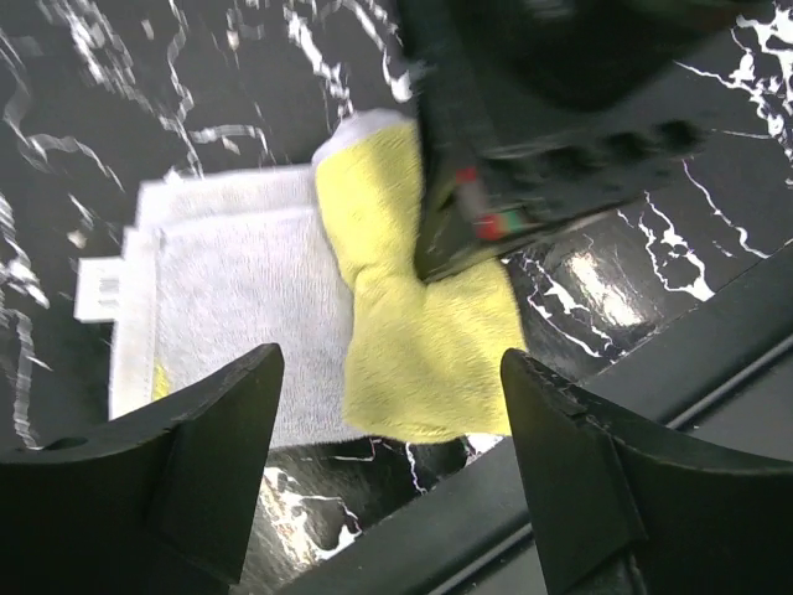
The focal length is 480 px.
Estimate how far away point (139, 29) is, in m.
0.27
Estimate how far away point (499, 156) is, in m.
0.11
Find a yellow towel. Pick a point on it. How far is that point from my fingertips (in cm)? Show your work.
Where the fingertips would meet: pixel (392, 364), depth ≈ 14.9 cm
Yellow towel: pixel (423, 381), depth ≈ 18.6 cm
Forward = object depth − fingertip depth = 18.6 − 14.9 = 3.7 cm
Right of the fingertips ≈ 1.1 cm
Down from the fingertips ≈ 1.1 cm
Total distance = √(forward² + right² + down²) = √(3.7² + 1.1² + 1.1²) = 4.0 cm
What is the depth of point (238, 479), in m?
0.11
